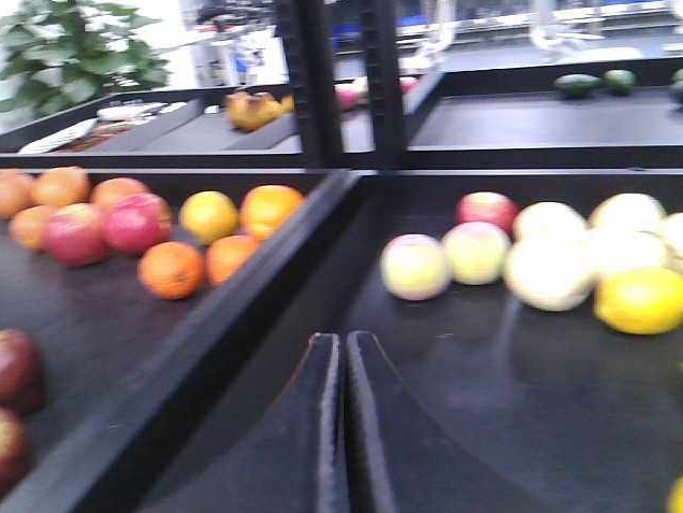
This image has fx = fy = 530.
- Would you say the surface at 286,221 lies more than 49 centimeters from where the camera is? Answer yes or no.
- Yes
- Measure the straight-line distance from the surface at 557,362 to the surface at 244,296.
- It comes to 31.9 centimeters.
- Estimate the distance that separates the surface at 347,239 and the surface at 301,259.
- Straight line: 13.7 centimeters.
